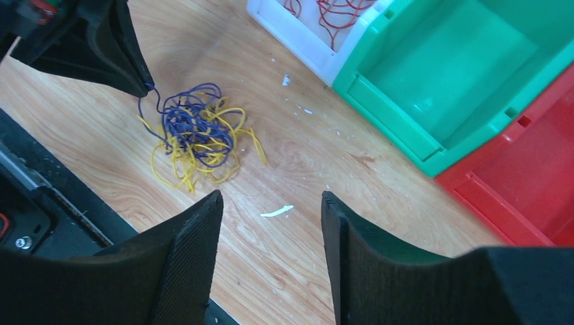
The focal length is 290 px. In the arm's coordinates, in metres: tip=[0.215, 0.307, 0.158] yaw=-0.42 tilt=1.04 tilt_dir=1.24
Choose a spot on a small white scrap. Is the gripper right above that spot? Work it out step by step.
Small white scrap: pixel (285, 208)
Spot straight below the gripper: (299, 205)
Gap right in the picture ≈ -0.014 m
Gap up in the picture ≈ -0.003 m
Picture right, in the arm's axes = (cos(yaw), sin(yaw)) = (cos(-0.42), sin(-0.42)) = (0.913, -0.408)
Picture up, in the arm's axes = (-sin(yaw), cos(yaw)) = (0.408, 0.913)
Move = gap right × picture right + gap up × picture up = -0.014 × (0.913, -0.408) + (-0.003) × (0.408, 0.913) = (-0.014, 0.003) m
Goal = tip + move = (0.215, 0.307) + (-0.014, 0.003) = (0.201, 0.310) m
Length of the move = √((-0.014)² + 0.003²) = 0.014 m
Lined up (within 0.02 m)? 0.014 < 0.02, so yes
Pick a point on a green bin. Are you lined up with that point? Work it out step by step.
Green bin: pixel (453, 62)
Spot straight below the gripper: (299, 205)
Gap right in the picture ≈ 0.153 m
Gap up in the picture ≈ 0.137 m
Picture right, in the arm's axes = (cos(yaw), sin(yaw)) = (cos(-0.42), sin(-0.42)) = (0.913, -0.408)
Picture up, in the arm's axes = (-sin(yaw), cos(yaw)) = (0.408, 0.913)
Move = gap right × picture right + gap up × picture up = 0.153 × (0.913, -0.408) + 0.137 × (0.408, 0.913) = (0.196, 0.063) m
Goal = tip + move = (0.215, 0.307) + (0.196, 0.063) = (0.411, 0.370) m
Length of the move = √(0.196² + 0.063²) = 0.206 m
Lined up (within 0.02 m)? 0.206 ≥ 0.02, so no
